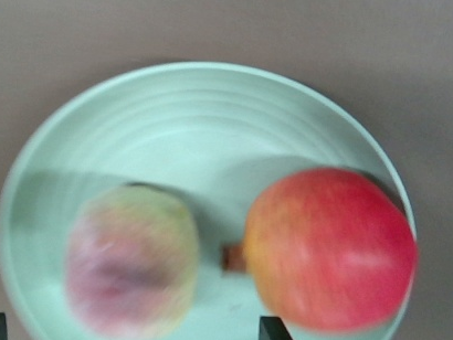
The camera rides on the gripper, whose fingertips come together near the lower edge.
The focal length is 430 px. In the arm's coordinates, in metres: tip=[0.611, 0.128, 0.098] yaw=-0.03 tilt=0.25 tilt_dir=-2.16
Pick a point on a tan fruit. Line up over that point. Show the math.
Tan fruit: at (133, 263)
Spot straight below the gripper: (153, 265)
Gap right in the image ≈ -0.010 m
Gap up in the image ≈ 0.002 m
Image right, in the arm's axes = (cos(yaw), sin(yaw)) = (cos(-0.03), sin(-0.03)) = (1.000, -0.030)
Image up, in the arm's axes = (-sin(yaw), cos(yaw)) = (0.030, 1.000)
Move = gap right × image right + gap up × image up = -0.010 × (1.000, -0.030) + 0.002 × (0.030, 1.000) = (-0.010, 0.002) m
Target = tip + move = (0.611, 0.128) + (-0.010, 0.002) = (0.601, 0.130) m
Distance to move = √((-0.010)² + 0.002²) = 0.010 m
Already lined up (within 0.02 m)? 0.010 < 0.02, so yes
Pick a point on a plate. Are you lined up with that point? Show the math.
Plate: at (195, 147)
Spot straight below the gripper: (153, 265)
Gap right in the image ≈ 0.016 m
Gap up in the image ≈ 0.044 m
Image right, in the arm's axes = (cos(yaw), sin(yaw)) = (cos(-0.03), sin(-0.03)) = (1.000, -0.030)
Image up, in the arm's axes = (-sin(yaw), cos(yaw)) = (0.030, 1.000)
Move = gap right × image right + gap up × image up = 0.016 × (1.000, -0.030) + 0.044 × (0.030, 1.000) = (0.017, 0.044) m
Target = tip + move = (0.611, 0.128) + (0.017, 0.044) = (0.628, 0.172) m
Distance to move = √(0.017² + 0.044²) = 0.047 m
Lined up (within 0.02 m)? 0.047 ≥ 0.02, so no
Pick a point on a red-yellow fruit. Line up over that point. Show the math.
Red-yellow fruit: at (327, 251)
Spot straight below the gripper: (153, 265)
Gap right in the image ≈ 0.078 m
Gap up in the image ≈ 0.014 m
Image right, in the arm's axes = (cos(yaw), sin(yaw)) = (cos(-0.03), sin(-0.03)) = (1.000, -0.030)
Image up, in the arm's axes = (-sin(yaw), cos(yaw)) = (0.030, 1.000)
Move = gap right × image right + gap up × image up = 0.078 × (1.000, -0.030) + 0.014 × (0.030, 1.000) = (0.078, 0.012) m
Target = tip + move = (0.611, 0.128) + (0.078, 0.012) = (0.689, 0.140) m
Distance to move = √(0.078² + 0.012²) = 0.079 m
Already lined up (within 0.02 m)? 0.079 ≥ 0.02, so no
